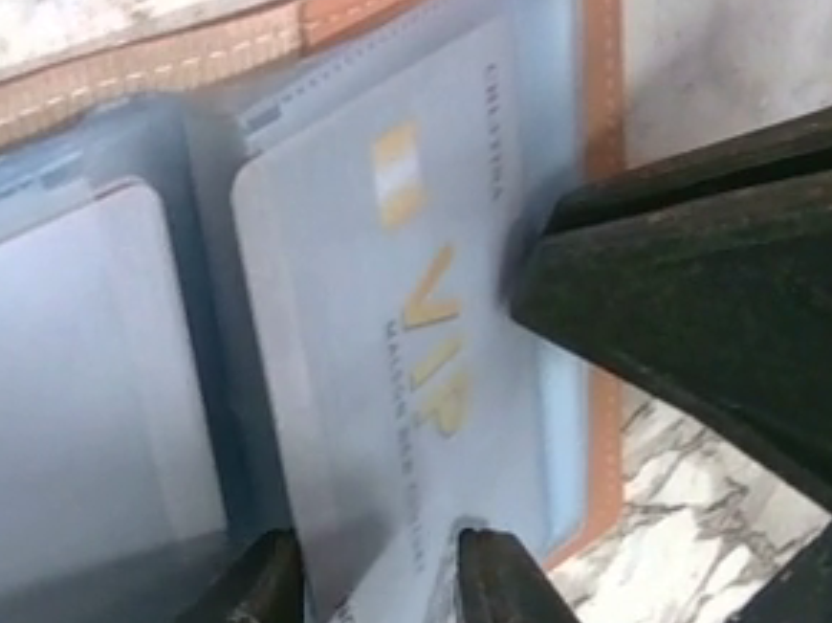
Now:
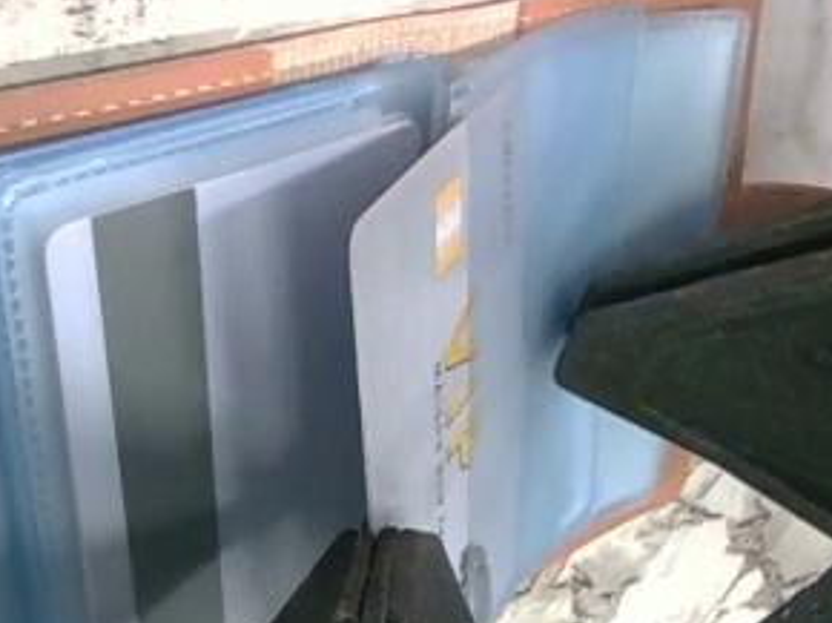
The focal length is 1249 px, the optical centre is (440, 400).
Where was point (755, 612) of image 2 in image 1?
[747, 588]
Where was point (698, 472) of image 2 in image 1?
[644, 472]
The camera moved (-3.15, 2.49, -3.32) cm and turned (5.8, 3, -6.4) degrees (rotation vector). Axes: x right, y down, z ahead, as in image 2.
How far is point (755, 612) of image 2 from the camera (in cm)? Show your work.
In image 1: (747, 588)
Lens distortion: small
Without the rotation = (747, 588) rotated by (-5.8, -3, 6.4) degrees = (654, 747)
Parallax in y = 747 - 612 = 135 px
Pixels from centre = 747 - 400 = 347 px
Depth = (focal length * move down - pixels from centre * move ahead) / parallax = (1249 * 2.49 - 347 * (-3.32)) / 135 = (3110.01 - (-1152.04)) / 135 = 4262.05 / 135 = 31.6 cm
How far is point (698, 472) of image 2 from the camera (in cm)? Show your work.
In image 1: (644, 472)
Lens distortion: small
Without the rotation = (644, 472) rotated by (-5.8, -3, 6.4) degrees = (563, 618)
Parallax in y = 618 - 472 = 146 px
Pixels from centre = 618 - 400 = 218 px
Depth = (focal length * move down - pixels from centre * move ahead) / parallax = (1249 * 2.49 - 218 * (-3.32)) / 146 = (3110.01 - (-723.76)) / 146 = 3833.77 / 146 = 26.3 cm
